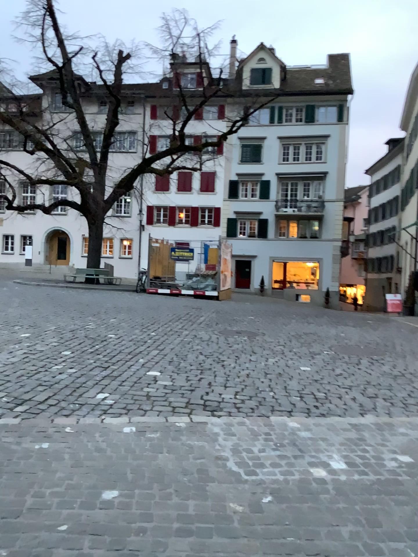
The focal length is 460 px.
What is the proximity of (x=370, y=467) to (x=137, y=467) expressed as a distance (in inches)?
62.2

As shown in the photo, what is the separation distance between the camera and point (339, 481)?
9.55 feet

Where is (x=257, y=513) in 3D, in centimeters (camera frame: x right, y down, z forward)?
(26, 130, 246)

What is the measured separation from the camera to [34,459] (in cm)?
297

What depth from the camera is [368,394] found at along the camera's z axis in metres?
4.84

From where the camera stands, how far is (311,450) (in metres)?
3.38

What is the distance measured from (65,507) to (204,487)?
78cm

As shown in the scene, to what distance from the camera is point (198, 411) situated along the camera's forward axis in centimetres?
418

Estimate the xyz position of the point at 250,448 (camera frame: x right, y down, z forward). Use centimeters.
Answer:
(31, 128, 335)

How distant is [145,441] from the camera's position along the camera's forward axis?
132 inches

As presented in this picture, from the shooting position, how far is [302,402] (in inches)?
178

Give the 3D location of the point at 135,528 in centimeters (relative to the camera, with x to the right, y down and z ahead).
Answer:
(-36, 127, 227)

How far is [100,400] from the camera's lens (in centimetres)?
434

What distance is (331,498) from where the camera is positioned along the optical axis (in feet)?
8.81
